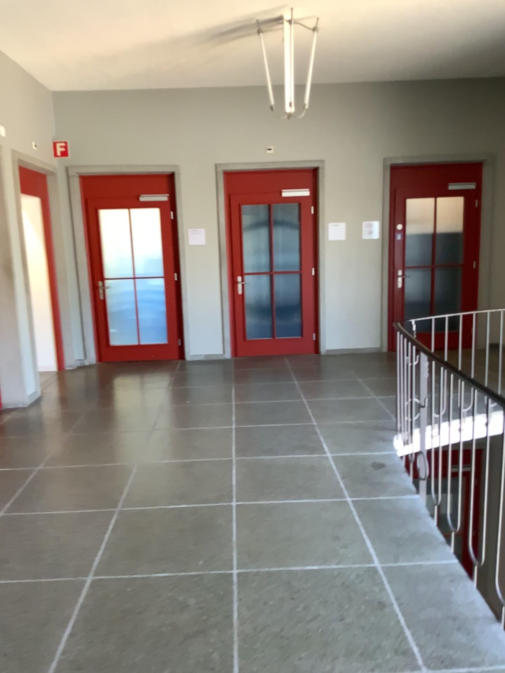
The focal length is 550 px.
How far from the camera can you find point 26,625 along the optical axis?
7.47 ft

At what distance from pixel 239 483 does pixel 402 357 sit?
1338 millimetres

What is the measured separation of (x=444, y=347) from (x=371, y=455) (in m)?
1.25

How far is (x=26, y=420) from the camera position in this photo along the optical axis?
488cm

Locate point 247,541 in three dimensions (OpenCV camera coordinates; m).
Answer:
(-0.02, 1.11, 2.88)

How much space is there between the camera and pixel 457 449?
2.69 meters

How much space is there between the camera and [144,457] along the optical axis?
4.02 metres

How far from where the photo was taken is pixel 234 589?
97.7 inches

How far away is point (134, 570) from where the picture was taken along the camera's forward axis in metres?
2.65

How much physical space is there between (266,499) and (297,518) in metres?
0.29

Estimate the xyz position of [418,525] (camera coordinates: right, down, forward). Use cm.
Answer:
(90, 106, 297)

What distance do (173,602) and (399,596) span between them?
986 mm

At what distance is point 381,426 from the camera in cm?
449

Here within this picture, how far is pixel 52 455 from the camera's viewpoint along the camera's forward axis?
410cm

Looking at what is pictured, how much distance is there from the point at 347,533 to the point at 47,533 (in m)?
1.62

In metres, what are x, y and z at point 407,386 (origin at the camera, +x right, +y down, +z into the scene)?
(0.98, 0.36, 3.48)

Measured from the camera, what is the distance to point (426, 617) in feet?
7.47
